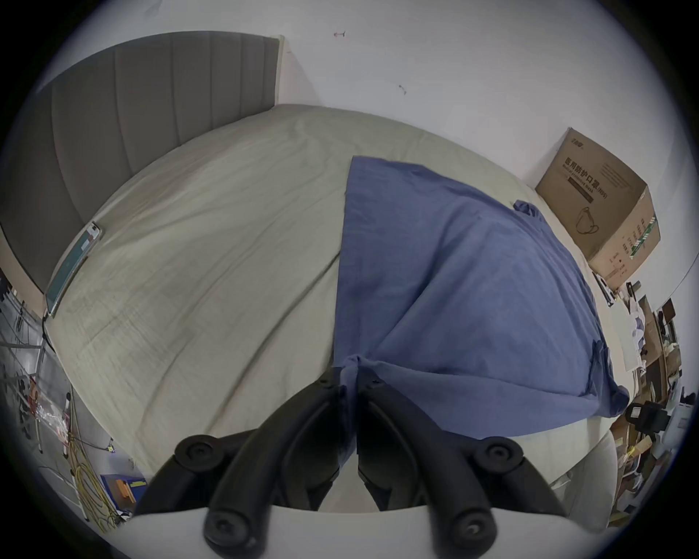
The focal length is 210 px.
The estimated depth of the surface at <489, 178> from the camera is 53.1 cm.
Relative to the camera, the surface at <438, 259> sits at a depth of 22.3 cm.
Between the surface at <333, 160> and the surface at <415, 246>, the nearer to the camera turns out to be the surface at <415, 246>.
The estimated distance from the surface at <470, 361> to the surface at <438, 259> is 11.8 cm.
Along the camera's viewing axis, the surface at <470, 361> is 15.2 cm out.
The surface at <195, 150> is at a depth of 32.5 cm.
The range from the camera to the surface at <236, 267> is 17.3 cm.
